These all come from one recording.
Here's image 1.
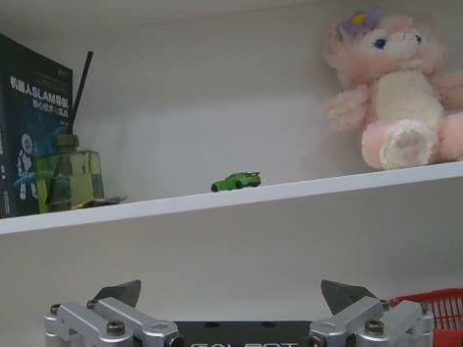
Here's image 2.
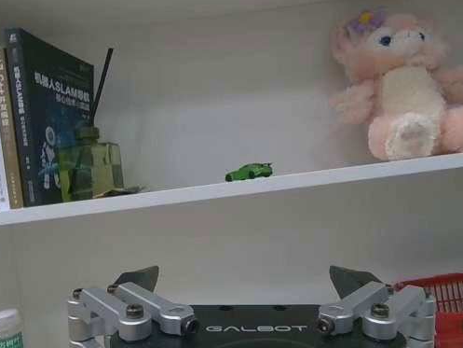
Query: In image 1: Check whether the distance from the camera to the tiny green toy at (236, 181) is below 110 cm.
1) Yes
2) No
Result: 1) Yes
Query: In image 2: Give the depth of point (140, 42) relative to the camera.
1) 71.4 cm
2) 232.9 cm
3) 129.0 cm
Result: 1) 71.4 cm
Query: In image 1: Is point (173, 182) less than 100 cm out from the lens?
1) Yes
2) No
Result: 1) Yes
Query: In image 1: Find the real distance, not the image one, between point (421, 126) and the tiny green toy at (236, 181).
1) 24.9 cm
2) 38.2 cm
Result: 1) 24.9 cm
